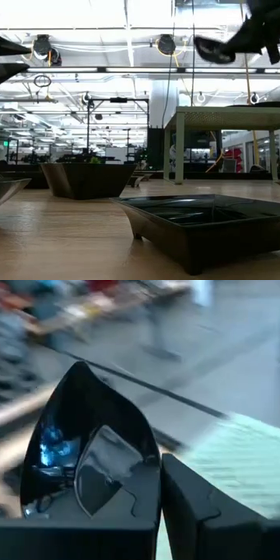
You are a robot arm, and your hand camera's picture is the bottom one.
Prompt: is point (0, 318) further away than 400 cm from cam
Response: No

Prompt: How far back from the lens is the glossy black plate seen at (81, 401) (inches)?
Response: 4.9 in from the camera.

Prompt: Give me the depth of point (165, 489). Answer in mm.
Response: Looks like 89 mm.

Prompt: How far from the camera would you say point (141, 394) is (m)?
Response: About 2.552 m from the camera.

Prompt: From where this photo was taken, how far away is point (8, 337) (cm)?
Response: Point (8, 337) sits about 201.5 cm away.

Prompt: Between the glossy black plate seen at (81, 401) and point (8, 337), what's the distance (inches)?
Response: About 87.6 in apart.

